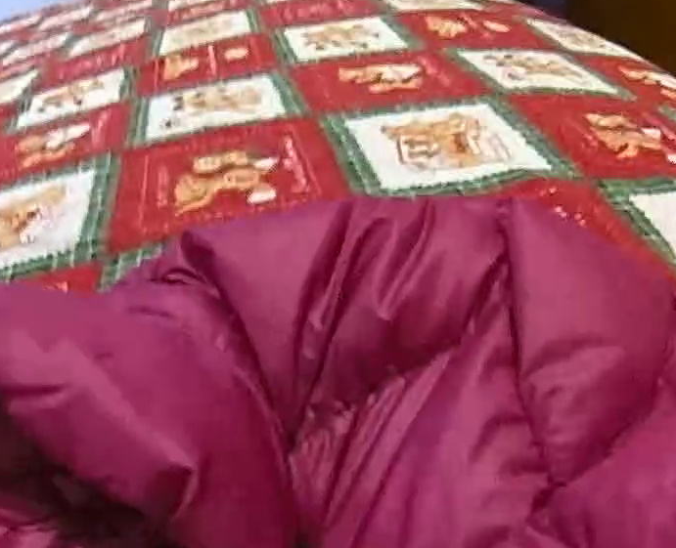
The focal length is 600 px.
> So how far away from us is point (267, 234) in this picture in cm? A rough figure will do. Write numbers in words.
Fourteen centimetres.
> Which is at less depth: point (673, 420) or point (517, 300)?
Point (673, 420).
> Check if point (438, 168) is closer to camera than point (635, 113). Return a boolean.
True
